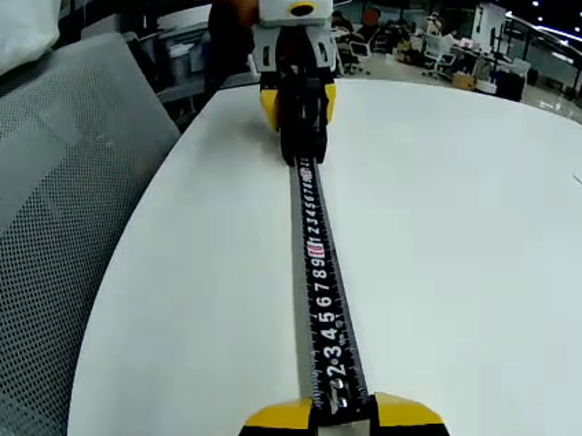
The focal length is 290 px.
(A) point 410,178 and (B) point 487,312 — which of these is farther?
(A) point 410,178

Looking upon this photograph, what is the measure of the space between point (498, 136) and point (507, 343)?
1.266ft

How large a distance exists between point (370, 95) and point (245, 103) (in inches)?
9.13

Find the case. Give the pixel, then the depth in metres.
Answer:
[299, 109], 0.276 metres

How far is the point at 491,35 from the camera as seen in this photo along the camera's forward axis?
3.365 meters

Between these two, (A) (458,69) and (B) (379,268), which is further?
(A) (458,69)

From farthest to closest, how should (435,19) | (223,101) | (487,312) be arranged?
(435,19)
(223,101)
(487,312)

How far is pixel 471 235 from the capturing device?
19.8cm

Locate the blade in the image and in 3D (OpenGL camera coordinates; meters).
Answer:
(324, 301), at (0.017, -0.044, -0.149)

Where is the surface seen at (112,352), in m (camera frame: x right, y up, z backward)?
(-0.116, -0.077, -0.144)

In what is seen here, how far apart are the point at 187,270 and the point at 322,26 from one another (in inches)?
11.91

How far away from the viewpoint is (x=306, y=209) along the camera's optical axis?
0.710ft

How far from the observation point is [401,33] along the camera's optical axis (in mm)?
4475

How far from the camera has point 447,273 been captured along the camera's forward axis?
0.172 metres

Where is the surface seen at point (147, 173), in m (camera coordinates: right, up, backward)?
(-0.180, 0.060, -0.333)

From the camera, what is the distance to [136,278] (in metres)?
0.191

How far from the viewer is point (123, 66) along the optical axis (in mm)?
308

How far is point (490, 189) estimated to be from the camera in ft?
0.824

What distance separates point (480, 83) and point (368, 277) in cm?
463.0
